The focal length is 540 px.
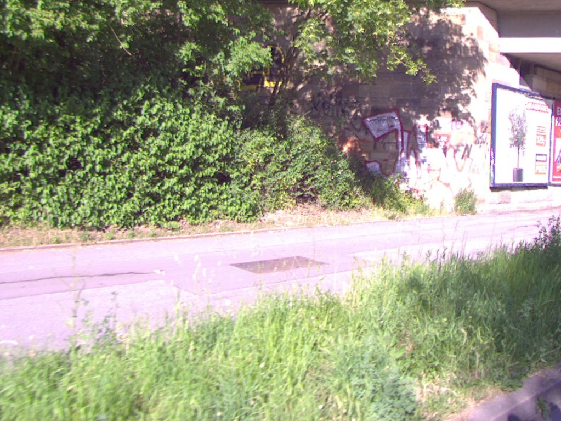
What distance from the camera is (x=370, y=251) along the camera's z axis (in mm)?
8366

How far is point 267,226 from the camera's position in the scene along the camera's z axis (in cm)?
1012

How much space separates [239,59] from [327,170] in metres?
3.49

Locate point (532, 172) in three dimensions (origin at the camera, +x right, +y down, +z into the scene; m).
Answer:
(7.59, -1.10, 16.48)

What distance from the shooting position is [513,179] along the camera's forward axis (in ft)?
51.4

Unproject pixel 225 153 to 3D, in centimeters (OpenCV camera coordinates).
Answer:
(-99, -99, 976)

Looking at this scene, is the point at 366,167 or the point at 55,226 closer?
the point at 55,226

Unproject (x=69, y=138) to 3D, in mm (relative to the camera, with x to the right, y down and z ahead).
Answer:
(-3122, -1024, 7982)

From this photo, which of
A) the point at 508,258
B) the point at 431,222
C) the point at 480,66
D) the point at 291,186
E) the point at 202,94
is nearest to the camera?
the point at 508,258

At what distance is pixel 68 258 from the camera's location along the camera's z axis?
22.7ft

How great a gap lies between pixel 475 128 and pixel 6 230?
11.5 meters

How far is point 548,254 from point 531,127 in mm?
11126

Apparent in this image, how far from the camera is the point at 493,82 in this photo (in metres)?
14.8

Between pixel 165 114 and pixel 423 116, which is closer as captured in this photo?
pixel 165 114

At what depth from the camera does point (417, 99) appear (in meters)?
14.5

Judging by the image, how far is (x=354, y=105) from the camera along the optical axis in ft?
48.2

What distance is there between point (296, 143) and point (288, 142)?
39 centimetres

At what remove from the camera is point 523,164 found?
52.9 feet

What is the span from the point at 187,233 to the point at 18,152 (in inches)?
112

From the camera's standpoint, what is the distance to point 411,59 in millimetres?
11642

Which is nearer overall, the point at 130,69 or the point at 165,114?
the point at 165,114

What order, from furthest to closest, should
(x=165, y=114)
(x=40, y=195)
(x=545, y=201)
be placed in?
(x=545, y=201), (x=165, y=114), (x=40, y=195)

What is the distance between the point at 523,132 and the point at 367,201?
6.08m
